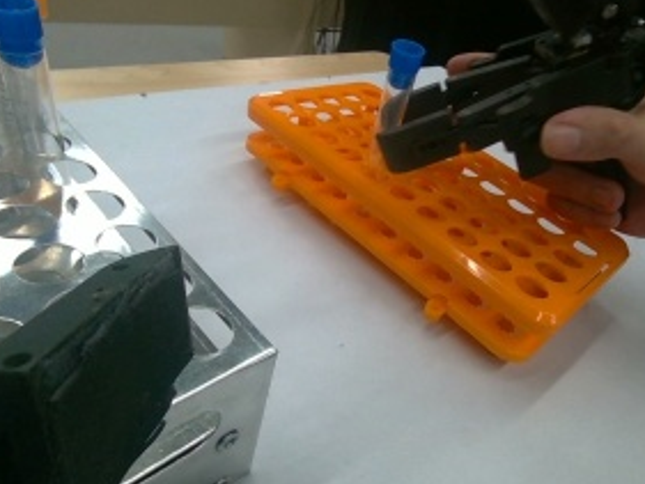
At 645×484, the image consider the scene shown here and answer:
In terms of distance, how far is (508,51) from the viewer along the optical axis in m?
0.27

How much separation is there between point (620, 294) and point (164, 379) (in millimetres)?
342

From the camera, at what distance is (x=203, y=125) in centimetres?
40.4

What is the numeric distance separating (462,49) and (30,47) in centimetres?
133.3

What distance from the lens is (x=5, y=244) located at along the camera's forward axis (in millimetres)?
166

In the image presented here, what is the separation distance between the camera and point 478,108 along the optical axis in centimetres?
24.2

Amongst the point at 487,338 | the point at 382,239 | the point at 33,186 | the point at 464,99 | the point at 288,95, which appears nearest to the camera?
the point at 33,186

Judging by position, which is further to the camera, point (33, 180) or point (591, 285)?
point (591, 285)

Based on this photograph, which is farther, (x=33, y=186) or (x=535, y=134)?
(x=535, y=134)

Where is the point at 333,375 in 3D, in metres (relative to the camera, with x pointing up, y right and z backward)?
(-0.064, 0.006, -0.238)

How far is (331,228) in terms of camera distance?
1.081ft

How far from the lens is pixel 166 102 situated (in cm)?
42.1

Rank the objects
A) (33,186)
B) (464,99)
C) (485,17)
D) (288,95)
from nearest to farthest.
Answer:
(33,186) → (464,99) → (288,95) → (485,17)

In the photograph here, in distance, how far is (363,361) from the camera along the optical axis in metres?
0.25

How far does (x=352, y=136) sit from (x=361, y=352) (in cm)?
15.2

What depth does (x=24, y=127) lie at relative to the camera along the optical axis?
0.22 m

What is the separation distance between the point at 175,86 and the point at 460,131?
0.34m

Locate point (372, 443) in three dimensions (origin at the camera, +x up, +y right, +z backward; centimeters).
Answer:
(-8.8, 2.2, -21.2)

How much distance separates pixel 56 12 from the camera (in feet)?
4.68

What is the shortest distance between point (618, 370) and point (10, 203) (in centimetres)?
30.6

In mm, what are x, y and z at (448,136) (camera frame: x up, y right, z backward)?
(54, 65, -251)

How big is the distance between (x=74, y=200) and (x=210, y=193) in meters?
0.15

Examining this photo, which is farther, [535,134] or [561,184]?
[561,184]
